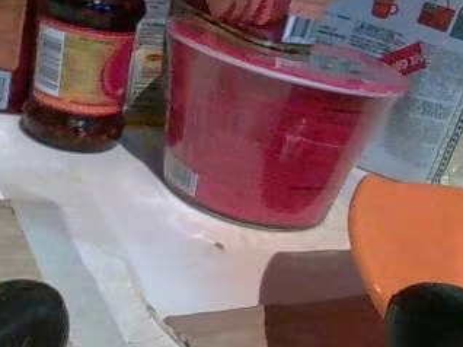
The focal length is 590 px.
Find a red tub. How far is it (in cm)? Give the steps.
Pixel: (270, 129)
Opposite edges: (170, 110), (361, 148)
Size in the image = √((361 − 170)² + (148 − 110)²) = 195 px
Real size ≈ 10.3 cm
Distance = focal length × real size / size in the image = 590 × 10.3 / 195 = 31.2 cm
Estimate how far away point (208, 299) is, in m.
0.26
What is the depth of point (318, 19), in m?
0.32
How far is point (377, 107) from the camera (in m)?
0.30
